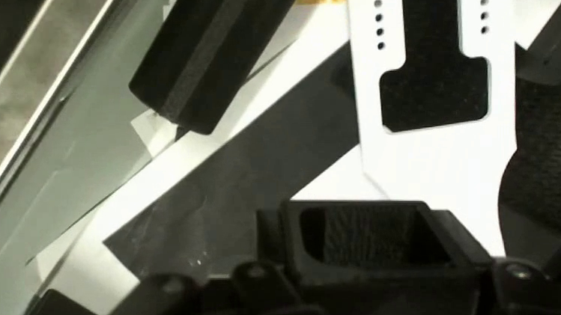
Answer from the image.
### depth of the spot at (485, 177)
Measure in cm. Leave out the unit.
25.8

### Estimate depth: the spot at (554, 150). Measure in cm. Leave out the unit.
26.7

### Next: the spot at (104, 224) or the spot at (191, 75), which is closer to the camera?
spot at (191, 75)

### What's the camera's distance to the spot at (222, 81)? Measure in cm. Leave out the unit.
21.2

### Guess how far the spot at (424, 22) is from the lens. Measure in cm. Leave out the unit.
24.2

### What's the depth of the spot at (420, 141) in this frame? Measure in cm. Leave out the unit.
25.6

### The spot at (420, 141) and the spot at (485, 177): distance? Measure in cm. Leave out the unit.
3.5

